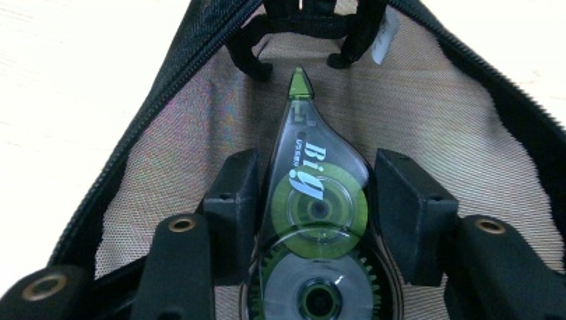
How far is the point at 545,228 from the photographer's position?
128 millimetres

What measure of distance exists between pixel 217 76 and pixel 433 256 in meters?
0.130

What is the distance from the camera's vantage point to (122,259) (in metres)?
0.133

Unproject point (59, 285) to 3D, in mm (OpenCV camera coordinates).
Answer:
(-40, 22, 54)

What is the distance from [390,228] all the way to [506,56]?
5.18 inches

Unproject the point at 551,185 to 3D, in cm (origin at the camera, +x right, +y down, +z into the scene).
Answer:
(11.7, 1.1, 13.0)

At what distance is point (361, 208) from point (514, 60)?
13.6 cm

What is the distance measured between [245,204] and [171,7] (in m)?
0.148

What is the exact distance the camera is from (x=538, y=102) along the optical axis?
5.80 inches

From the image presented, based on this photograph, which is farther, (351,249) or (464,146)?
(464,146)

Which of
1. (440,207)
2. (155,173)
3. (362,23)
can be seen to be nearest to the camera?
(440,207)

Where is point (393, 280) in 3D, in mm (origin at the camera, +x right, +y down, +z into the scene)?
(30, 32, 81)

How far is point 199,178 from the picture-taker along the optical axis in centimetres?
14.4

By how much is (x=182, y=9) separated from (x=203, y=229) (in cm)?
15.2

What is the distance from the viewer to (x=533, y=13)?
162 millimetres

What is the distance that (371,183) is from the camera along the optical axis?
9.1 centimetres

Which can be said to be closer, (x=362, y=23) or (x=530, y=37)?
(x=362, y=23)

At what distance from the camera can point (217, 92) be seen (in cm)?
15.6

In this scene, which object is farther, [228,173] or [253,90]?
[253,90]

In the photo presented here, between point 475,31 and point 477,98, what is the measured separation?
1.59 inches

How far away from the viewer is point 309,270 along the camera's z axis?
0.266ft

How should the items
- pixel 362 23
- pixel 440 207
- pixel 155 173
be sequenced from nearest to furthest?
1. pixel 440 207
2. pixel 362 23
3. pixel 155 173

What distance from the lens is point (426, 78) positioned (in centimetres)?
15.3
